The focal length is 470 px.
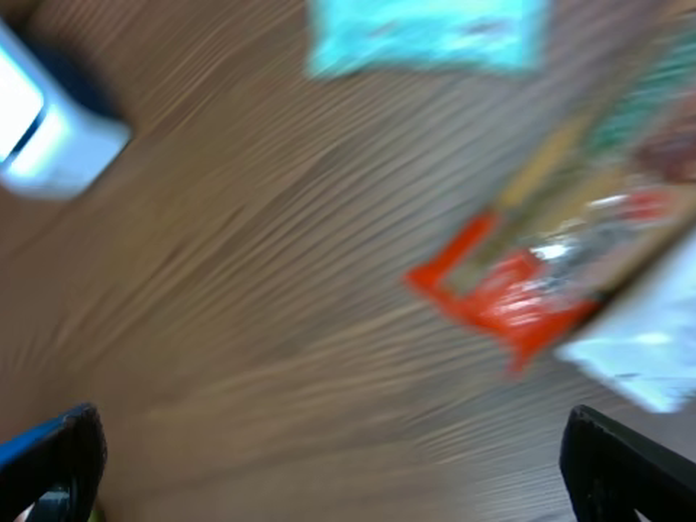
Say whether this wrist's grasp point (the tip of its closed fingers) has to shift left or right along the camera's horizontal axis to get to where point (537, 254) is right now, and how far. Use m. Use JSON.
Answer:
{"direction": "right", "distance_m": 0.106}

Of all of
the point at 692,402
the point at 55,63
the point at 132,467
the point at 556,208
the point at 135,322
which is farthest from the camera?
the point at 132,467

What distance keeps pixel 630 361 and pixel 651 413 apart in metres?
0.050

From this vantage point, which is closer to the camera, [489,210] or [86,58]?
[489,210]

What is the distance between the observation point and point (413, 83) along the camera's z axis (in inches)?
11.97

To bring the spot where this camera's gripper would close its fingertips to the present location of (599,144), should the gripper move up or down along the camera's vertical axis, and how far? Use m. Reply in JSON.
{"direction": "up", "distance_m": 0.094}

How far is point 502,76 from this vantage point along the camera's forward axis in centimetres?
28.4

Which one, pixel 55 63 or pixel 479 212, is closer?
pixel 479 212

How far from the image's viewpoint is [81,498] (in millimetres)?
85

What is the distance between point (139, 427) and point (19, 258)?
8.64 inches

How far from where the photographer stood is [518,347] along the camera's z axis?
0.278 m

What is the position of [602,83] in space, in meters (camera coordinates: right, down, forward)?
(0.142, -0.099, 0.265)

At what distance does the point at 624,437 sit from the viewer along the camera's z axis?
7.9cm

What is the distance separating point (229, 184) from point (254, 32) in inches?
4.46

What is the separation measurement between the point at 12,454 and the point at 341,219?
0.916 ft

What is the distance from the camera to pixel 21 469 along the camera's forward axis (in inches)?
2.71

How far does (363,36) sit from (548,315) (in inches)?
7.73

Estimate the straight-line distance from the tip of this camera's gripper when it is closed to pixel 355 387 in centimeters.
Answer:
26.7

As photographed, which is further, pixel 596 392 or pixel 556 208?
pixel 596 392

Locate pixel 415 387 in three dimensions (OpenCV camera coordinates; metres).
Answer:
(0.048, 0.090, 0.337)

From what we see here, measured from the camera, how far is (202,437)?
0.421m

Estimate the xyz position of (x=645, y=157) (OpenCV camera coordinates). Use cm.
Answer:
(14.7, -5.1, 23.5)

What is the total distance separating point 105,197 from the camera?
41.9 cm

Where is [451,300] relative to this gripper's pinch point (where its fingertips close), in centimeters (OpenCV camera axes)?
(6.6, -1.0, 19.0)

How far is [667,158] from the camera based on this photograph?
23.3cm

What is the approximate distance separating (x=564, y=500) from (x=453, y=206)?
8.10 inches

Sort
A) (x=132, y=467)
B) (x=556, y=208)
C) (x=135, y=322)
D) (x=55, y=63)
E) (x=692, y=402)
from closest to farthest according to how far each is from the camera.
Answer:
1. (x=556, y=208)
2. (x=692, y=402)
3. (x=55, y=63)
4. (x=135, y=322)
5. (x=132, y=467)
